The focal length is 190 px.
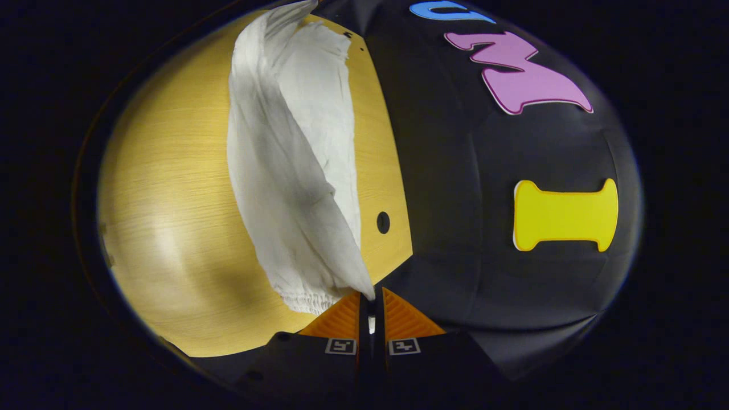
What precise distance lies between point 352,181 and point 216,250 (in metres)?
0.27

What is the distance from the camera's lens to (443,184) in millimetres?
416

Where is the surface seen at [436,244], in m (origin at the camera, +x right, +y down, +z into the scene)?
(0.192, 0.105, 0.460)

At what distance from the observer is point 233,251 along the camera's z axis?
0.16 meters

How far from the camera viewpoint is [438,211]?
1.446 feet

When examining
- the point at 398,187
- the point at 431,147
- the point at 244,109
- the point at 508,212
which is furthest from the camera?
the point at 398,187

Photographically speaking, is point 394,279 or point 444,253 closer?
point 444,253

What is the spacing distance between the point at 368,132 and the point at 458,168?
23.7 centimetres

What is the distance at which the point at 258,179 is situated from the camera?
160mm

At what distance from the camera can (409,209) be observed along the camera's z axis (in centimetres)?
51.6

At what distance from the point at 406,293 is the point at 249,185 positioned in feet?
1.71

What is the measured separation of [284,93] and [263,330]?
400 mm

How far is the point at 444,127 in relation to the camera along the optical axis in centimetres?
37.2

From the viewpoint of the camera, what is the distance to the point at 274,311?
7.21 inches

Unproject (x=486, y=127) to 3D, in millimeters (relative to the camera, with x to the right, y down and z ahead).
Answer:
(264, -202, 296)

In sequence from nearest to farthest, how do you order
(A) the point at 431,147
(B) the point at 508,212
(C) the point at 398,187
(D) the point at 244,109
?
(D) the point at 244,109
(B) the point at 508,212
(A) the point at 431,147
(C) the point at 398,187

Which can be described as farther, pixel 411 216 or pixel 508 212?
pixel 411 216

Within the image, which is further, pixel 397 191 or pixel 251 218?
pixel 397 191

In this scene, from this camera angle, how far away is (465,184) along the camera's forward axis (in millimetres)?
372

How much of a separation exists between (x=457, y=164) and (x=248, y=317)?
0.50 m

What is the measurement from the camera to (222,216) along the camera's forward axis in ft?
0.52

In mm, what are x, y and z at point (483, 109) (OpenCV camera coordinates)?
(263, -252, 283)

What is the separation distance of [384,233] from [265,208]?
0.30 meters
